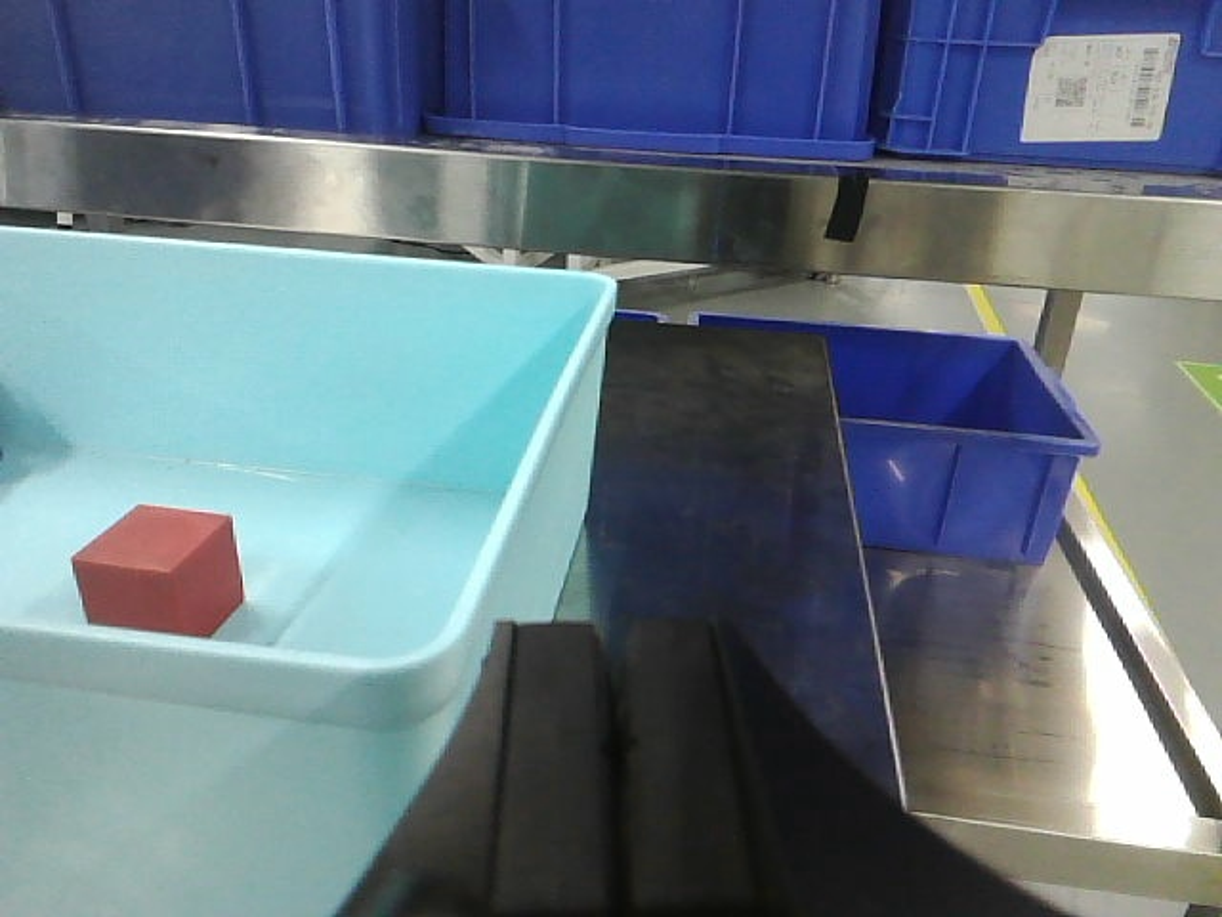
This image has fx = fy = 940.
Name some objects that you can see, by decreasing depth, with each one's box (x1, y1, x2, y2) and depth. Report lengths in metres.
blue plastic crate: [699, 315, 1100, 564], 1.083 m
blue plastic crate: [426, 0, 880, 160], 0.715 m
blue plastic crate: [874, 0, 1222, 172], 0.707 m
blue plastic crate: [0, 0, 439, 139], 0.645 m
light blue plastic bin: [0, 229, 613, 917], 0.413 m
red cube: [73, 504, 244, 636], 0.297 m

